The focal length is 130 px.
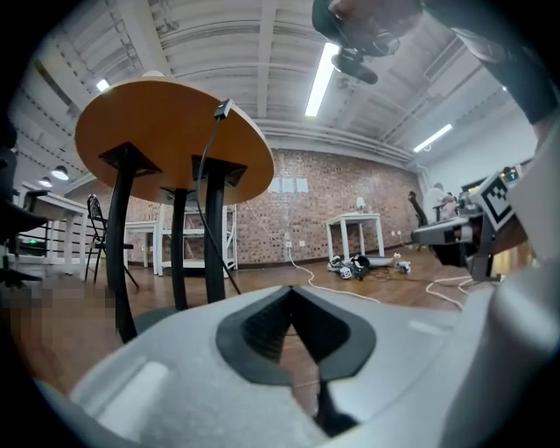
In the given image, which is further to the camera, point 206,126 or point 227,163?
point 227,163

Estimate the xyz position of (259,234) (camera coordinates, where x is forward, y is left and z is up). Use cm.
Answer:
(194.9, 34.9, -17.4)

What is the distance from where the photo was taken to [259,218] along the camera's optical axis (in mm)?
1989

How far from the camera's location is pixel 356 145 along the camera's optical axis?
7.474 ft

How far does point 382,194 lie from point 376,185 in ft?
0.786

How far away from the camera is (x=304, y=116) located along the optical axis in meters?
2.018

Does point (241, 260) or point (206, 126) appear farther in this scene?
point (241, 260)

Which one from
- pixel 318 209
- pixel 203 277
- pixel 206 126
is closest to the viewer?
pixel 206 126

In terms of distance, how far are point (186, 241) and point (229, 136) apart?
2.003 meters

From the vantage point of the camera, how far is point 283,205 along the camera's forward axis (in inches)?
81.74

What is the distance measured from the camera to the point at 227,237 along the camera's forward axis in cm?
179.5

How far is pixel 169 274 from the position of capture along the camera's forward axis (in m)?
1.247

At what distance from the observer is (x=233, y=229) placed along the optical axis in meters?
1.748

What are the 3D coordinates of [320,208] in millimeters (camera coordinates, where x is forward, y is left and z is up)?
(2156, -647, 251)

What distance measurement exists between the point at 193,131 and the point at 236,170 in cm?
23.9

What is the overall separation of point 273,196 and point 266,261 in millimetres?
1023

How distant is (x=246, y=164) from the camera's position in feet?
1.581

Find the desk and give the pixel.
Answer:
[165, 132]
